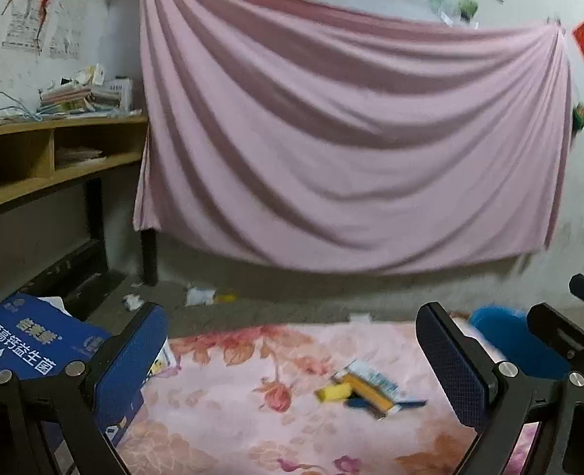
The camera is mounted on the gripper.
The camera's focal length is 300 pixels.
What's the camera depth reading for pixel (374, 250)?
[a] 223.3 cm
[b] 152.2 cm
[c] 103.7 cm
[d] 70.7 cm
Answer: c
Estimate depth: pixel (374, 173).
[a] 205.9 cm
[b] 47.4 cm
[c] 98.8 cm
[d] 429.4 cm
Answer: c
How much further away from here is pixel (336, 436) than pixel (118, 429)?
[a] 4.9 cm
[b] 10.5 cm
[c] 22.2 cm
Answer: a
Pixel (520, 227) and pixel (395, 438): which is further from the camera?
[a] pixel (395, 438)
[b] pixel (520, 227)
Answer: b
Estimate depth: pixel (67, 294).
[a] 33.2 cm
[b] 55.4 cm
[c] 92.5 cm
Answer: c
Based on this photo, what's the distance between pixel (374, 173) and pixel (336, 436)?
[a] 420.4 cm
[b] 195.5 cm
[c] 42.3 cm
[d] 90.9 cm
Answer: d
